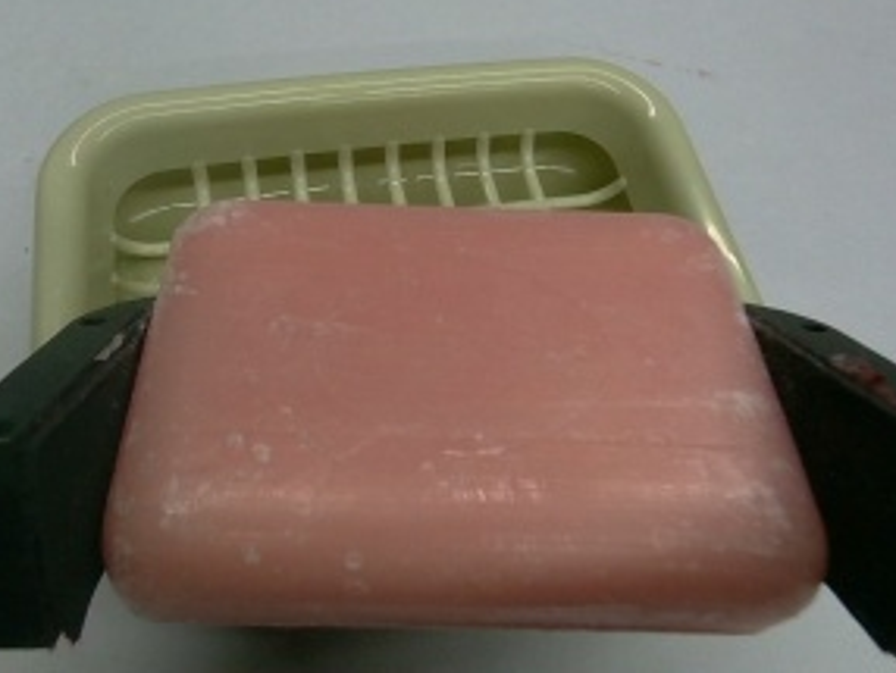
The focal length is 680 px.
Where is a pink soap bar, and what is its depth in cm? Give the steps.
Position in the image: (458, 430)
Endpoints: (131, 412), (780, 421)
Apparent size = √((780 - 131)² + (421 - 412)²) = 649 px
Physical size ≈ 6.6 cm
Depth = focal length · physical size / apparent size = 680 · 6.6 / 649 = 6.9 cm
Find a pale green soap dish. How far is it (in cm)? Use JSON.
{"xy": [549, 133], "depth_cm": 14.4}
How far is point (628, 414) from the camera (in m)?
0.068
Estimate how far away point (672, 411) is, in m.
0.068
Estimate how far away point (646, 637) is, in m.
0.122
